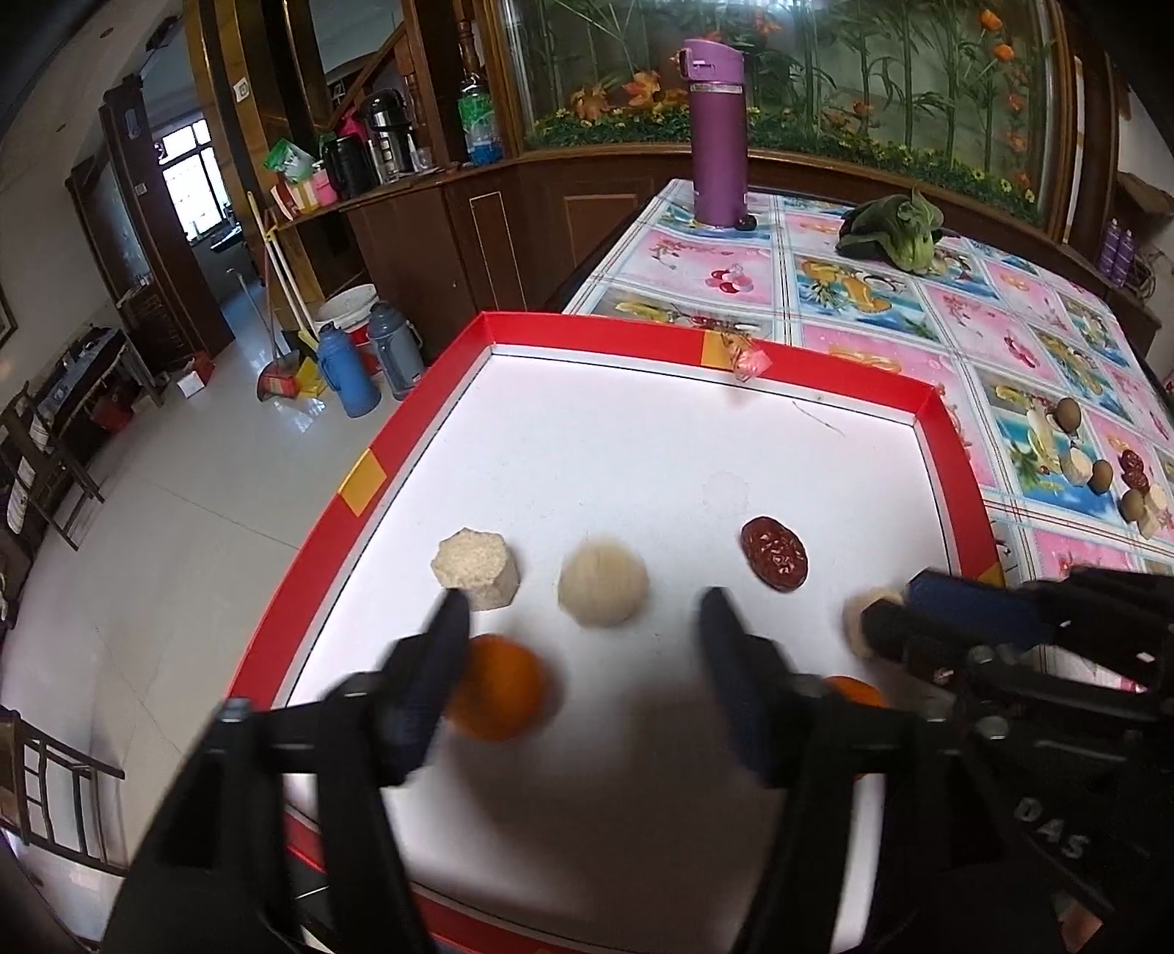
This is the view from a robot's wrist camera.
<question>Quick one: the orange at pixel <499, 686> or the pale chunk at pixel <603, 591>, which is farther out from the camera? Reply in plain English.</question>
<answer>Of the pale chunk at pixel <603, 591> and the orange at pixel <499, 686>, the more distant from the viewpoint is the pale chunk.</answer>
<question>The pale chunk at pixel <603, 591> width? Reply in plain English.</question>
<answer>Edge to edge, the pale chunk at pixel <603, 591> spans 2.9 cm.</answer>
<question>The purple flask at pixel <719, 139> and the dark red date at pixel <774, 554>: which is further from the camera? Reply in plain English.</question>
<answer>Between the purple flask at pixel <719, 139> and the dark red date at pixel <774, 554>, the more distant from the lens is the purple flask.</answer>
